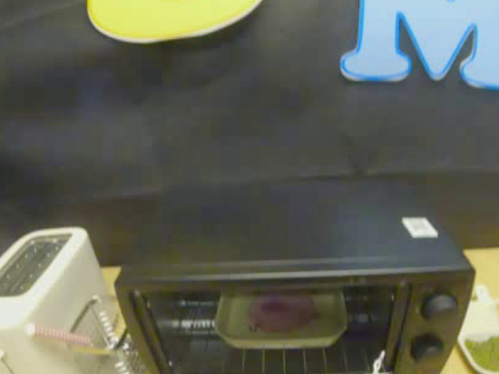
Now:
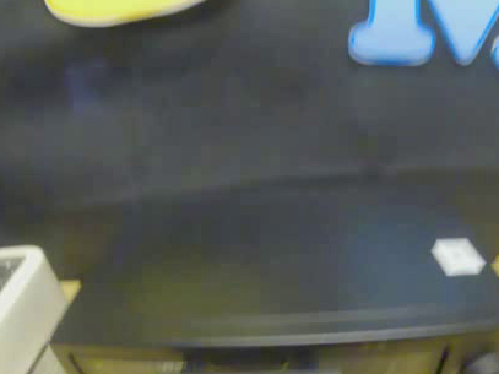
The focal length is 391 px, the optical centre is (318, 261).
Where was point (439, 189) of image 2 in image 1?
[415, 186]
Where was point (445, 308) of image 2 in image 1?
[409, 257]
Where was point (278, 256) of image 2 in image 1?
[290, 227]
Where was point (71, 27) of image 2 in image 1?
[113, 40]
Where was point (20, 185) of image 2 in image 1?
[53, 176]
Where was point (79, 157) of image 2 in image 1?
[110, 153]
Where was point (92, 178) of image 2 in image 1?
[121, 171]
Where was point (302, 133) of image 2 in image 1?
[302, 138]
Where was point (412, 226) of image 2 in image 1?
[389, 209]
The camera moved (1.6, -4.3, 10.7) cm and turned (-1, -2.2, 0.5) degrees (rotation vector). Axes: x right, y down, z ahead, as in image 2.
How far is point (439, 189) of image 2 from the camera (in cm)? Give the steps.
Match in image 1: (415, 186)
Lens distortion: too large to triangulate
Depth ≈ 55.4 cm
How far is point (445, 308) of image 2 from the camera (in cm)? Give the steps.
Match in image 1: (409, 257)
Lens distortion: too large to triangulate
Depth ≈ 24.9 cm
